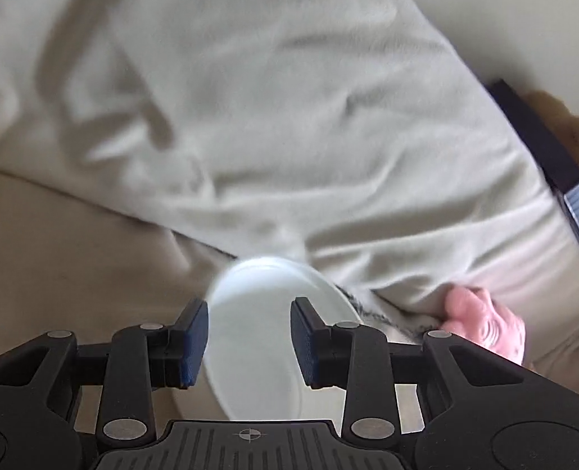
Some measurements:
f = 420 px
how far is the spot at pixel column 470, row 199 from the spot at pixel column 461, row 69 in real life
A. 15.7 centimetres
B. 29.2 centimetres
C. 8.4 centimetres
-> A. 15.7 centimetres
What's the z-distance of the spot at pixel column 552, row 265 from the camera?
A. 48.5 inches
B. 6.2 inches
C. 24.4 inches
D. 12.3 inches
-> C. 24.4 inches
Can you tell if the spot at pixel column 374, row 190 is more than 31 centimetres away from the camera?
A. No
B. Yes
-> B. Yes
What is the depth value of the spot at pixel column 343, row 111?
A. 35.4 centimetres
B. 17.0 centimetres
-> A. 35.4 centimetres
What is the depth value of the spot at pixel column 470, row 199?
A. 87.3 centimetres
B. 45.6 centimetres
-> B. 45.6 centimetres
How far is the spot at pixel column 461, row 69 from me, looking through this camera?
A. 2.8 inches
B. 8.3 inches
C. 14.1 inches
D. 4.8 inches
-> C. 14.1 inches
